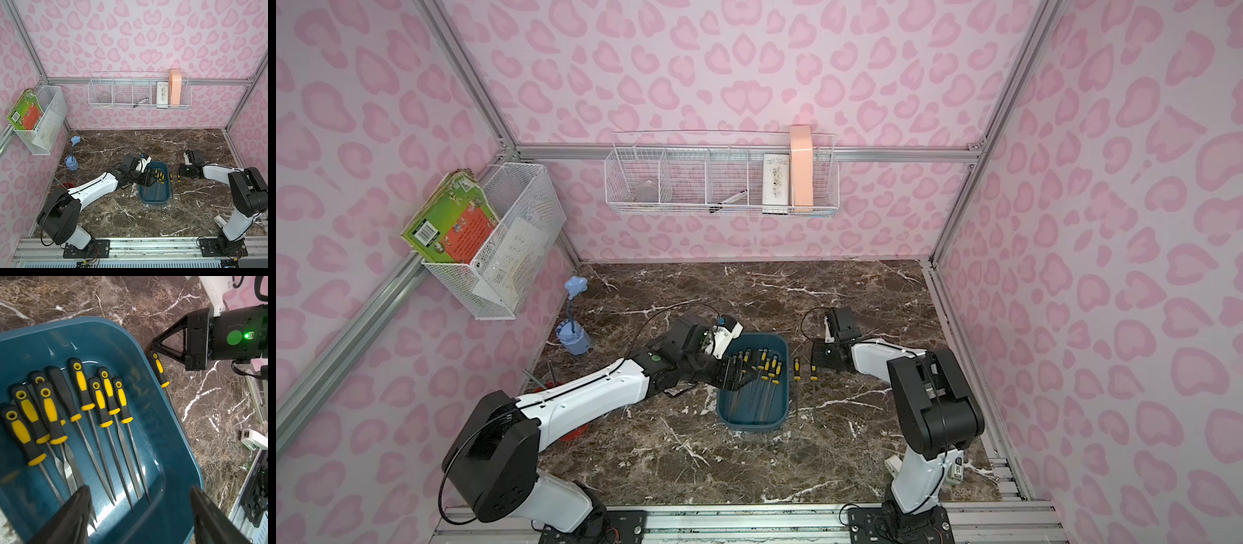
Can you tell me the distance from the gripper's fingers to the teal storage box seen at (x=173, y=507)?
~131 mm
